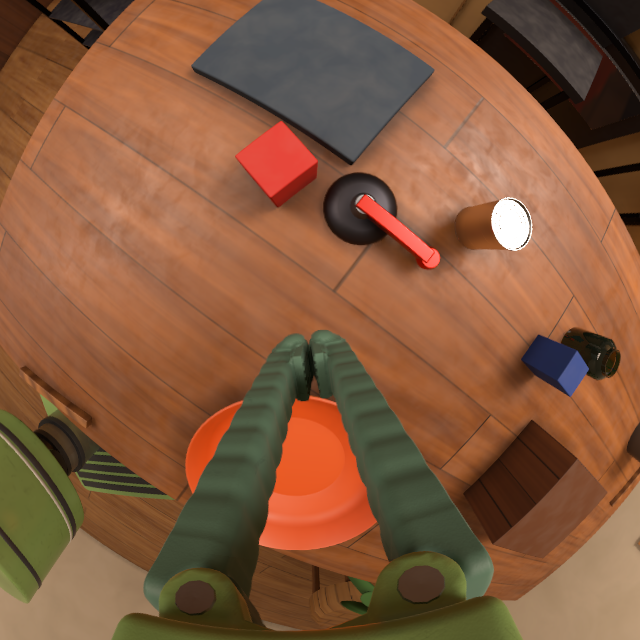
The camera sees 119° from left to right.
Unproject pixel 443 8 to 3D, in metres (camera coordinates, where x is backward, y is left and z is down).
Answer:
(-0.766, -0.533, -1.345)

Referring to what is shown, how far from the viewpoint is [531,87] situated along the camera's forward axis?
0.790m

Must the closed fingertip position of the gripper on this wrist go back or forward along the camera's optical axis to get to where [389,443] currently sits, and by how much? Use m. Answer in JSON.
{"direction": "back", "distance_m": 0.136}

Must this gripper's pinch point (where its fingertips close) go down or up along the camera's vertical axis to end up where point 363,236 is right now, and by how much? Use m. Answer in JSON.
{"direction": "up", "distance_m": 0.126}

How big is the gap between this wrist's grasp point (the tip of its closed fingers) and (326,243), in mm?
176

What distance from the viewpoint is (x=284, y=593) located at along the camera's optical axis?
1651 mm

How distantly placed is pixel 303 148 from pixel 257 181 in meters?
0.056

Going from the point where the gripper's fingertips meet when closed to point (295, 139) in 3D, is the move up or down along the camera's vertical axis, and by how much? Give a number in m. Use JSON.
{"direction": "up", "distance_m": 0.207}

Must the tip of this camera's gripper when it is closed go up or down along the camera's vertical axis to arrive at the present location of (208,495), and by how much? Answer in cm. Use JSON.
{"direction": "down", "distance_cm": 2.4}

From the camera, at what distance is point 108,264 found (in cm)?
35.2

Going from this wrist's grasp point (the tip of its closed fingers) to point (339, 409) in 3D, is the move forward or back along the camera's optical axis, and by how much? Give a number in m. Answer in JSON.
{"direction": "back", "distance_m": 0.065}

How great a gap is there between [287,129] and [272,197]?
0.239 feet

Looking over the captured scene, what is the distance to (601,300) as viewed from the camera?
0.387 meters

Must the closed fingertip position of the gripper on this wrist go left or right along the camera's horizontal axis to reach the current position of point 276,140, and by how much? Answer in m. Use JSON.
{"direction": "left", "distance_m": 0.036}

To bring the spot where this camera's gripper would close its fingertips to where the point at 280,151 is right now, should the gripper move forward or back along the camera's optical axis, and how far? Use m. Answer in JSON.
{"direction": "forward", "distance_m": 0.038}

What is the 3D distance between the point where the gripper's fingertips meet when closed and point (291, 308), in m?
0.152

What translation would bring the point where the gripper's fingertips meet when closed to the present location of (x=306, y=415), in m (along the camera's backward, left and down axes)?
(-0.163, 0.011, 0.096)

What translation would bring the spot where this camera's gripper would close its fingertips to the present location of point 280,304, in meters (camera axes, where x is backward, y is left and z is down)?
(-0.141, 0.041, -0.049)

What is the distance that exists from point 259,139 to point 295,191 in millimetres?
78

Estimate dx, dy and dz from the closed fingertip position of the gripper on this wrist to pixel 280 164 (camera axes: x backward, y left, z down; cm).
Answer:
(-4.1, 3.2, -18.1)
